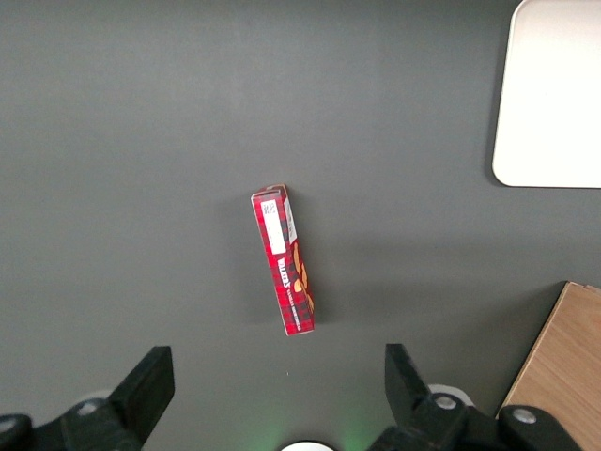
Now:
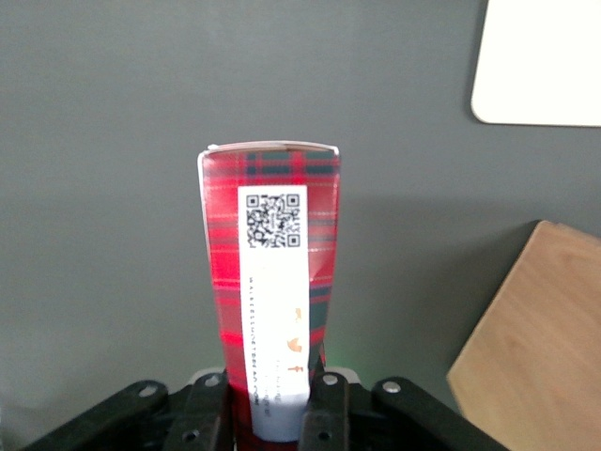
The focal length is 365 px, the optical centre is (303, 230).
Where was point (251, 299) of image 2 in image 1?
moved
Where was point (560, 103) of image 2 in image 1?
[579, 167]
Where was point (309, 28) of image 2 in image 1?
[330, 98]
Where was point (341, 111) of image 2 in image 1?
[362, 176]
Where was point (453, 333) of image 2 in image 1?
[482, 401]
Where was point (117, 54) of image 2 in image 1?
[140, 122]
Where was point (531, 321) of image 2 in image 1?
[573, 393]
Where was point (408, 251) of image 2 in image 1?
[432, 314]
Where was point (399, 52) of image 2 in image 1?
[419, 119]
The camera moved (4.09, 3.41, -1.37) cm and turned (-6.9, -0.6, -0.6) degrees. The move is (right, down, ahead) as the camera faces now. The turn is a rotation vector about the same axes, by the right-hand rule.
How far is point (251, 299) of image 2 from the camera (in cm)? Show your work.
Same point in image 1: it moved, so can't triangulate
Depth by eye ≈ 9.9 cm
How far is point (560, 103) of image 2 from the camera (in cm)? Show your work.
Same point in image 1: (579, 167)
Lens distortion: small
With the camera's turn undone = (579, 167) rotated by (6.9, 0.6, 0.6) degrees = (594, 123)
Parallax in x = 594 - 560 = 34 px
Pixels from centre = 594 - 303 = 291 px
Depth = (focal length * move right - pixels from centre * move ahead) / parallax = (365 * 4.09 - 291 * (-1.37)) / 34 = (1492.85 - (-398.67)) / 34 = 1891.52 / 34 = 55.6 cm
